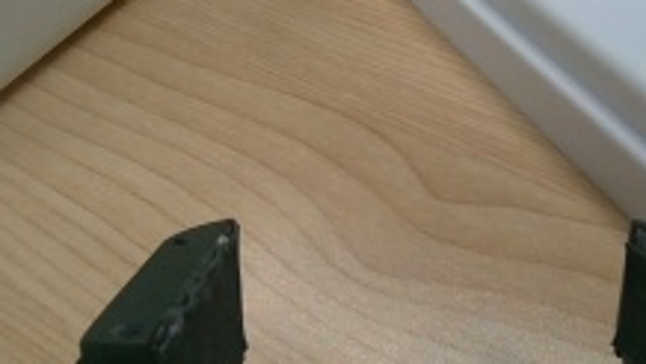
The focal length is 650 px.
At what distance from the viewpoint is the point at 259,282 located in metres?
0.149

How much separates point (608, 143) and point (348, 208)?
6.2 centimetres

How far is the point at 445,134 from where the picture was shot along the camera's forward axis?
16.7 cm

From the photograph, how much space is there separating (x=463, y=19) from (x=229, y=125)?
71 mm

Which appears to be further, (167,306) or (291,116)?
(291,116)

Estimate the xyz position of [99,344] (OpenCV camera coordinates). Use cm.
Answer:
(-2.3, 1.7, 6.8)

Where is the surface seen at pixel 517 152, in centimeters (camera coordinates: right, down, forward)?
(4.9, -0.7, 15.9)

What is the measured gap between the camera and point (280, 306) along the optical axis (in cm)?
14.4

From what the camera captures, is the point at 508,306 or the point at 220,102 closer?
the point at 508,306

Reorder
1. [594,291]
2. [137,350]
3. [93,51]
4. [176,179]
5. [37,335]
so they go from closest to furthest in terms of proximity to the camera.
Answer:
[137,350] < [594,291] < [37,335] < [176,179] < [93,51]

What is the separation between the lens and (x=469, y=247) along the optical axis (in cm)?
14.4

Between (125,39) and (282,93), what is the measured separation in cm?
6.4

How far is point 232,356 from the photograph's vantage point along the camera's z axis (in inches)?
3.64

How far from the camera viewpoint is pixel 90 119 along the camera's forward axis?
0.646 feet

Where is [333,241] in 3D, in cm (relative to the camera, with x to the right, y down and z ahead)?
(0.3, 1.4, 15.2)

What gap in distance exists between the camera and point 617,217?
141 millimetres

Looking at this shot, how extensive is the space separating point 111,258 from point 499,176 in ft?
0.319

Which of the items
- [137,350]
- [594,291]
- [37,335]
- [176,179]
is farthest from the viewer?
[176,179]

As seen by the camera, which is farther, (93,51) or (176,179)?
(93,51)

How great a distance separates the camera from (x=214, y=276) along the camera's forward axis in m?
0.086

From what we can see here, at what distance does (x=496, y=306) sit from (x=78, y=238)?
0.105m

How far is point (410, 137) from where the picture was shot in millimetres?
169

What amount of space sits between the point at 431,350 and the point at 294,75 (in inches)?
3.80
